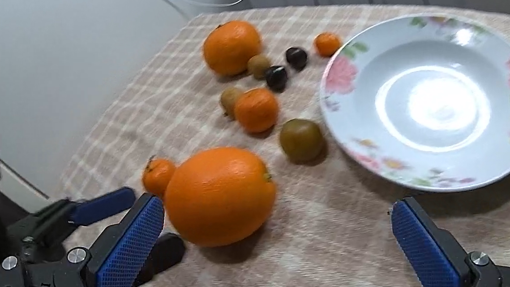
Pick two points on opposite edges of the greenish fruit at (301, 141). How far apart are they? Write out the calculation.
Actual size ≈ 3.3 cm
Edges: (282, 151), (322, 132)
Size in the image = √((322 − 282)² + (151 − 132)²) = 44 px
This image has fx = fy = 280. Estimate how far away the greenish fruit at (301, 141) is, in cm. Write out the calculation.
Depth = focal length × actual size / size in the image = 280 × 3.3 / 44 = 21.0 cm
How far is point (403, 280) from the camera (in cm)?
12.7
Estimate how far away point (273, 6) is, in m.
0.639
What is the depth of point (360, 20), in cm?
31.4
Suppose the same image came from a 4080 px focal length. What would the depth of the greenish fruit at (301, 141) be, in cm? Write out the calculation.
Depth = focal length × actual size / size in the image = 4080 × 3.3 / 44 = 306.0 cm
